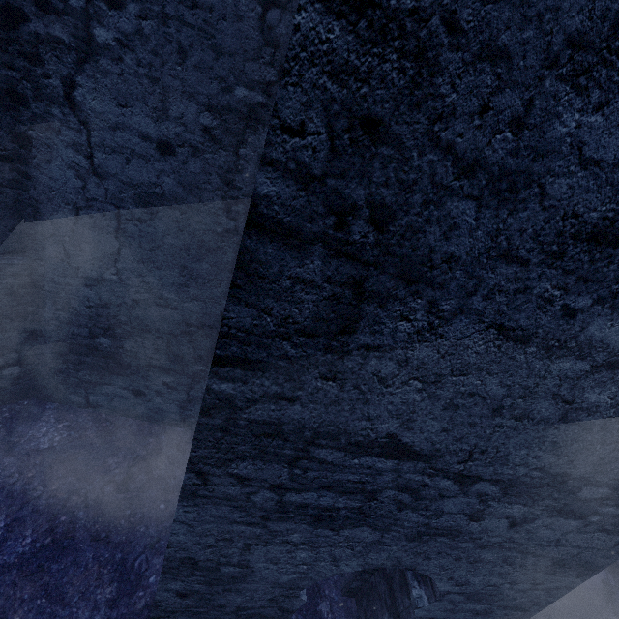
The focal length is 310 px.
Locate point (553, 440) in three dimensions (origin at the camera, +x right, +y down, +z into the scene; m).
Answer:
(1.35, 0.73, 1.71)

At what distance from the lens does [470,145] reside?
3.23 feet

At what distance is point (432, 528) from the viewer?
208cm

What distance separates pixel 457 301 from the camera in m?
1.25

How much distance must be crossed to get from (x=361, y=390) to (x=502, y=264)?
0.79 metres

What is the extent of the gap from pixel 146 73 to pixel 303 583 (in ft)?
14.8

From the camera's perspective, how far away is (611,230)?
115 cm

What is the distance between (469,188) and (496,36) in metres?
0.39

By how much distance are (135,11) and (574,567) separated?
5.87 metres

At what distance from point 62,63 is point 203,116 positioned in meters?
1.24

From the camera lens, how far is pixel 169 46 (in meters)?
2.76

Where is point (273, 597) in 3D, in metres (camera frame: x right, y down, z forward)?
(-0.29, 2.26, 2.44)

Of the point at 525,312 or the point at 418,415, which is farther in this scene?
the point at 418,415

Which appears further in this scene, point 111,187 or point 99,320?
point 99,320

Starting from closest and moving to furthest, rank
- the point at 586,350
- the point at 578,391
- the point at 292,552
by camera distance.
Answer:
1. the point at 586,350
2. the point at 578,391
3. the point at 292,552

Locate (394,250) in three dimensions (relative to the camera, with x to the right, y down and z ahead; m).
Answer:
(0.31, -0.21, 1.13)

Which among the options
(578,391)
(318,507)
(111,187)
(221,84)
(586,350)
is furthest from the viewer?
(111,187)

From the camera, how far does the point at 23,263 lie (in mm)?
3547

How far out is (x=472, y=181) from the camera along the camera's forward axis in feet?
3.40

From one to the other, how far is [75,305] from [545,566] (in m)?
5.42

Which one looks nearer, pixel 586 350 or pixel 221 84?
pixel 586 350

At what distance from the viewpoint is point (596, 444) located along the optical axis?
1.75 meters

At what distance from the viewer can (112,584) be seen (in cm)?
317
